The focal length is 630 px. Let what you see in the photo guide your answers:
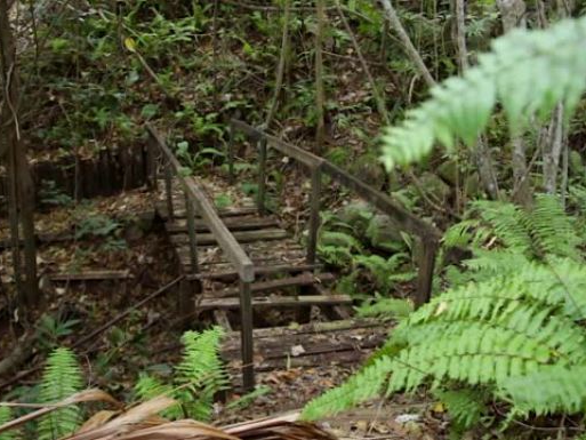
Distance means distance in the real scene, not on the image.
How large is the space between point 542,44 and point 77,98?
31.0 ft

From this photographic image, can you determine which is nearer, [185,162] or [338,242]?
[338,242]

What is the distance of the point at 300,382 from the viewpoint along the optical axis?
4.08m

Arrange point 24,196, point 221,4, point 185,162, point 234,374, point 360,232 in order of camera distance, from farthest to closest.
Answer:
point 221,4 → point 185,162 → point 360,232 → point 24,196 → point 234,374

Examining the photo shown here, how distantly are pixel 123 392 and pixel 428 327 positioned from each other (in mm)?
3804

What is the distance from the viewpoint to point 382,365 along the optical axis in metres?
2.16

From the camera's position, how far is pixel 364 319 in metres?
5.00

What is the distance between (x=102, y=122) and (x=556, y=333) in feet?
27.9

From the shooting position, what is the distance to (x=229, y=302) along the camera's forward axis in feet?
17.4

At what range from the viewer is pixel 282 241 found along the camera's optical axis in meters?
6.99

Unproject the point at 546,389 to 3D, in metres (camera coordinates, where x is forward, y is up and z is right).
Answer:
(1.41, -0.38, 0.57)

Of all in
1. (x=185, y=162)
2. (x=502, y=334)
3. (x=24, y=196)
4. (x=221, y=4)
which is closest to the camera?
(x=502, y=334)

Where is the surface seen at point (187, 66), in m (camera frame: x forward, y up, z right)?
(11.14, 2.69, -1.84)

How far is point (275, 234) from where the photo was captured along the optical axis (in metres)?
7.08

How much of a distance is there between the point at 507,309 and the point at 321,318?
380 cm

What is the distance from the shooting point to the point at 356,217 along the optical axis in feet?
25.3

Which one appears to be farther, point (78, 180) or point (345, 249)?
point (78, 180)

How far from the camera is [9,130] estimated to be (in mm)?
6021

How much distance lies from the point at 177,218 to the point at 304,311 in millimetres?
2717

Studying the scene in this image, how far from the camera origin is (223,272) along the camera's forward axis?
6.09 meters

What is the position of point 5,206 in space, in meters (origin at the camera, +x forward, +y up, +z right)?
(8.34, 0.18, -3.77)

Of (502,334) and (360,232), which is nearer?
(502,334)

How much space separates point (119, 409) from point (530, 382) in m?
1.18
